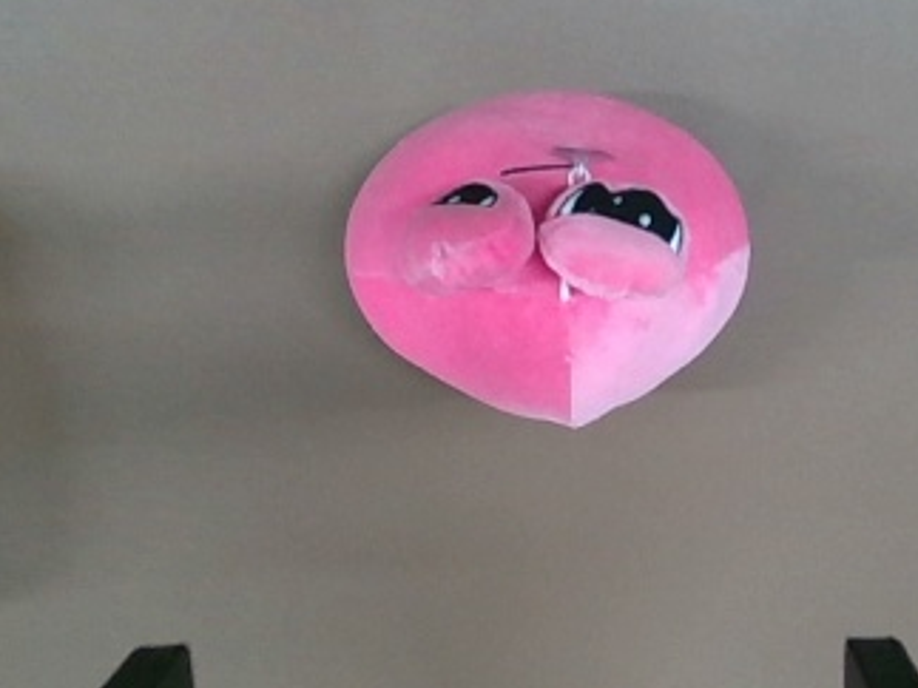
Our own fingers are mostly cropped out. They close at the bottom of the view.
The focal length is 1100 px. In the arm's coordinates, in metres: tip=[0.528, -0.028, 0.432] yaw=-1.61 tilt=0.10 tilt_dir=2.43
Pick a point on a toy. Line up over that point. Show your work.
Toy: pixel (552, 257)
Going straight down, the gripper lands at: (601, 285)
Gap right in the image: about -0.018 m
Gap up in the image: about 0.010 m
Image right, in the arm's axes = (cos(yaw), sin(yaw)) = (cos(-1.61), sin(-1.61)) = (-0.039, -0.999)
Image up, in the arm's axes = (-sin(yaw), cos(yaw)) = (0.999, -0.039)
Move = gap right * image right + gap up * image up = -0.018 * (-0.039, -0.999) + 0.010 * (0.999, -0.039) = (0.011, 0.018) m
New position = tip + move = (0.528, -0.028) + (0.011, 0.018) = (0.539, -0.010) m
Length of the move = sqrt(0.011^2 + 0.018^2) = 0.021 m
Lined up before the move (within 0.02 m)? 0.021 >= 0.02, so no
